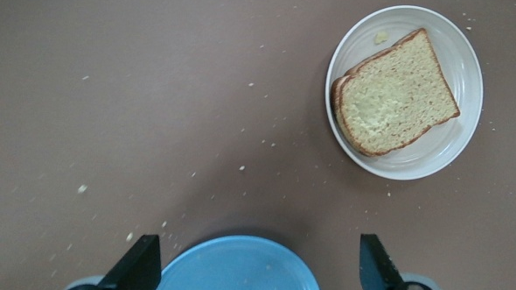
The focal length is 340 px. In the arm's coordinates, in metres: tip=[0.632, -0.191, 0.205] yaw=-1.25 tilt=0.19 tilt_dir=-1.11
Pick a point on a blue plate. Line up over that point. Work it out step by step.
Blue plate: at (236, 280)
Spot straight below the gripper: (237, 158)
Offset right in the picture ≈ -0.006 m
Offset up in the picture ≈ -0.133 m
Picture right, in the arm's axes = (cos(yaw), sin(yaw)) = (cos(-1.25), sin(-1.25)) = (0.315, -0.949)
Picture up, in the arm's axes = (-sin(yaw), cos(yaw)) = (0.949, 0.315)
Move = offset right × picture right + offset up × picture up = -0.006 × (0.315, -0.949) + (-0.133) × (0.949, 0.315) = (-0.128, -0.036) m
New position = tip + move = (0.632, -0.191) + (-0.128, -0.036) = (0.504, -0.227) m
Distance to move = √((-0.128)² + (-0.036)²) = 0.133 m
Lined up already (within 0.02 m)? 0.133 ≥ 0.02, so no
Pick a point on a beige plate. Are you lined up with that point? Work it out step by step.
Beige plate: at (455, 48)
Spot straight below the gripper: (237, 158)
Offset right in the picture ≈ 0.259 m
Offset up in the picture ≈ 0.119 m
Picture right, in the arm's axes = (cos(yaw), sin(yaw)) = (cos(-1.25), sin(-1.25)) = (0.315, -0.949)
Picture up, in the arm's axes = (-sin(yaw), cos(yaw)) = (0.949, 0.315)
Move = offset right × picture right + offset up × picture up = 0.259 × (0.315, -0.949) + 0.119 × (0.949, 0.315) = (0.195, -0.208) m
New position = tip + move = (0.632, -0.191) + (0.195, -0.208) = (0.827, -0.399) m
Distance to move = √(0.195² + (-0.208)²) = 0.285 m
Lined up (within 0.02 m)? 0.285 ≥ 0.02, so no
